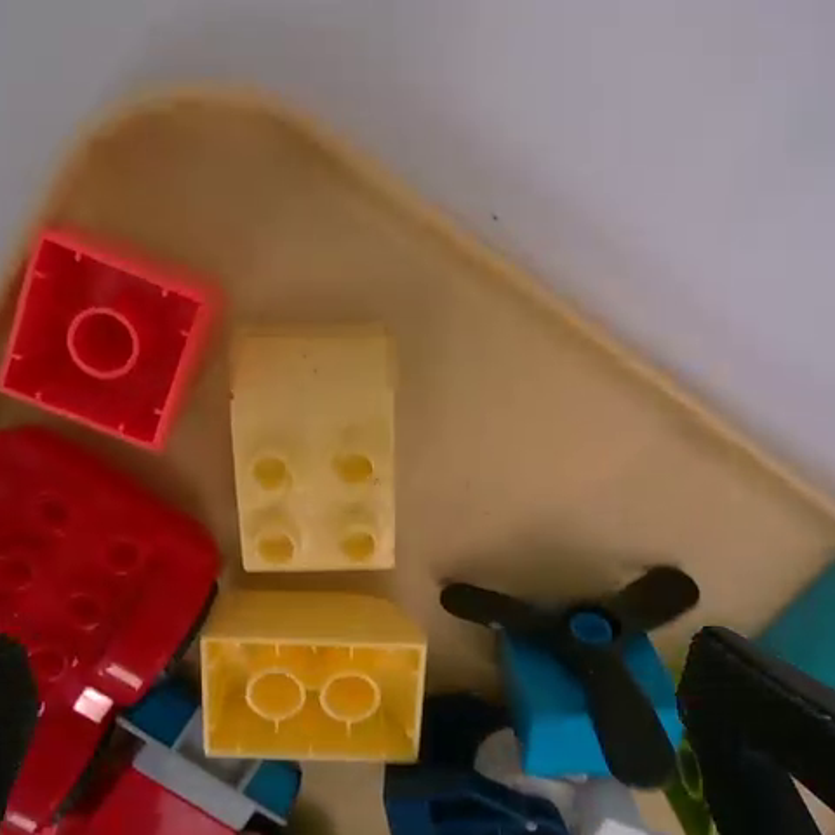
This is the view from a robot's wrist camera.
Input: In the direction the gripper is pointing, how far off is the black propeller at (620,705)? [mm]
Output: 25 mm
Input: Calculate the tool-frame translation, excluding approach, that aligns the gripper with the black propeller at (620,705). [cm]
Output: right: 5.2 cm / down: 3.6 cm
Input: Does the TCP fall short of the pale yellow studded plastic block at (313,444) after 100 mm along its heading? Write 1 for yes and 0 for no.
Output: 0
